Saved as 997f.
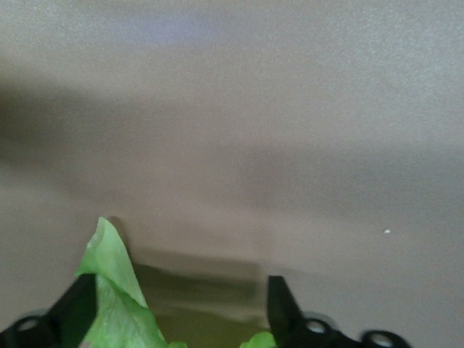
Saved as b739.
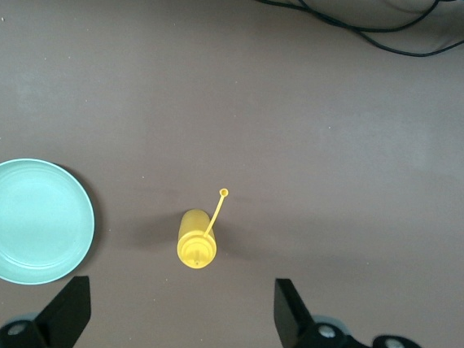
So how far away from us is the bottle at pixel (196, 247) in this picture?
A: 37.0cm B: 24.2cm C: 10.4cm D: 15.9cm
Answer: A
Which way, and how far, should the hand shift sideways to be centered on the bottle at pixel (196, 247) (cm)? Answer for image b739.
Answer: 0.2cm to the right.
